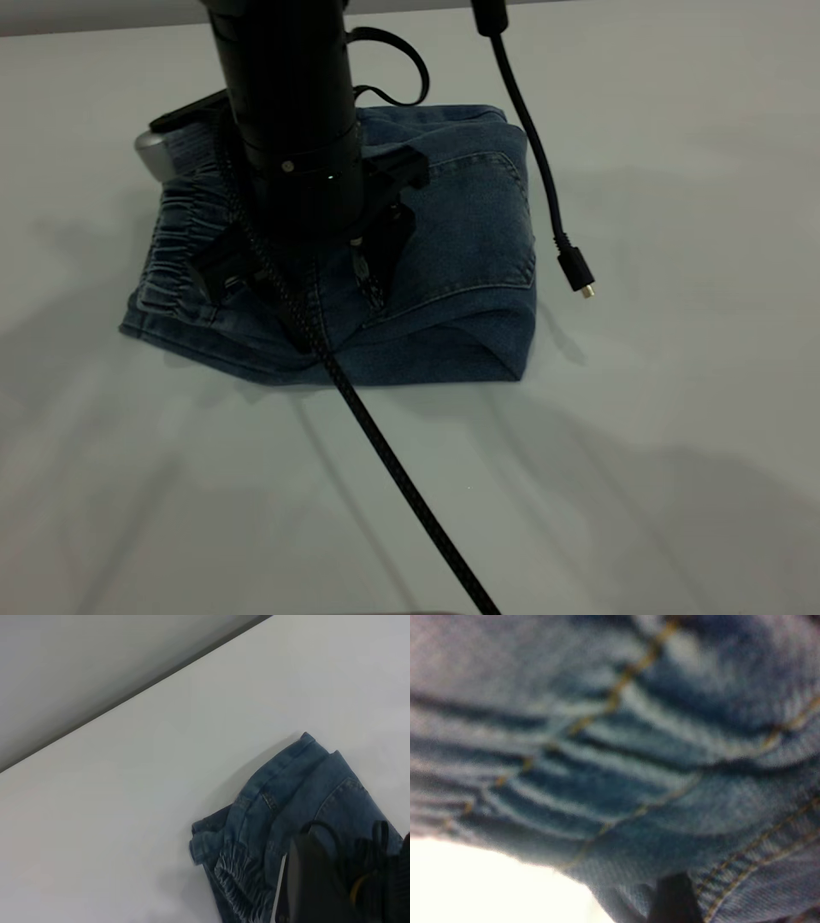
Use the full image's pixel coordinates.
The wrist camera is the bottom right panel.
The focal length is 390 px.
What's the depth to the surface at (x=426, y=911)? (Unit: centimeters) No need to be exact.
19

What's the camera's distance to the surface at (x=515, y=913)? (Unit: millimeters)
186

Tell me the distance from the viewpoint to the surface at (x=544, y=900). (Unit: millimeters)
181

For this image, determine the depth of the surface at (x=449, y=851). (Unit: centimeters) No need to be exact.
17

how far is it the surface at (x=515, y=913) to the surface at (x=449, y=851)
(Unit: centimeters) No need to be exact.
4

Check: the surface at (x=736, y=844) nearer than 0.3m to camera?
Yep

